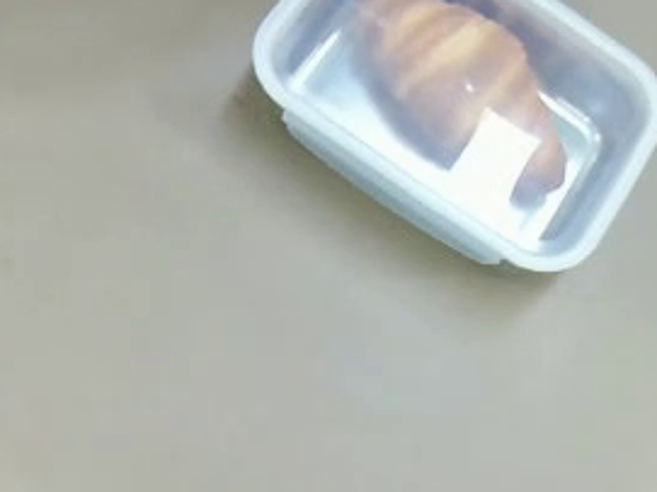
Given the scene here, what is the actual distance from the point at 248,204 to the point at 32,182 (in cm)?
11.5

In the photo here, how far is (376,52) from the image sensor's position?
456mm

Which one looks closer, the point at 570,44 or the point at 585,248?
the point at 585,248

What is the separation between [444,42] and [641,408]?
8.67 inches

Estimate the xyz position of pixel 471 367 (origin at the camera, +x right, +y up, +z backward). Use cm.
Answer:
(7.3, -6.2, -44.5)

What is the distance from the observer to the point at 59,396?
1.384 feet

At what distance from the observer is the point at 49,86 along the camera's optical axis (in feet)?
1.513

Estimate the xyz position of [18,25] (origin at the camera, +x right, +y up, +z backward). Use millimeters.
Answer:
(-176, 125, -469)

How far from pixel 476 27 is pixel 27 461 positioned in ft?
1.034

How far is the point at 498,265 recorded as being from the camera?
46.0cm

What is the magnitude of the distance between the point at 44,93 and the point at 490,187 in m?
0.246

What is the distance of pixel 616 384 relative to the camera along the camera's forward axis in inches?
17.69

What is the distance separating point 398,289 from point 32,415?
0.197m

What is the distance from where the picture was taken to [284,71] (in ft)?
1.453

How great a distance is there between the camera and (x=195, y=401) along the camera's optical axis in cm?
42.8

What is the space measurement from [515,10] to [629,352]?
193 mm

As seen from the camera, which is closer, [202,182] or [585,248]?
[585,248]

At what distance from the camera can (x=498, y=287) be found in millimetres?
456

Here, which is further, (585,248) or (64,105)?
(64,105)

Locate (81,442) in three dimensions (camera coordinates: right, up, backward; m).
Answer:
(-0.123, -0.095, -0.417)

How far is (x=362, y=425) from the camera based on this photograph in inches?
17.01
